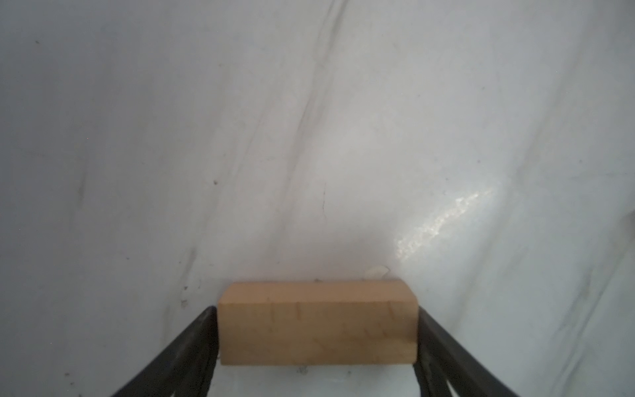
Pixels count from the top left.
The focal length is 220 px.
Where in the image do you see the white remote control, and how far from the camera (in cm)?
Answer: no white remote control in view
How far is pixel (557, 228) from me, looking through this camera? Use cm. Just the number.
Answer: 9.5
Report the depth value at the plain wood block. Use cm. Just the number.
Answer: 8.5
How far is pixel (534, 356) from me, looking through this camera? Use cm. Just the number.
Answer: 10.0
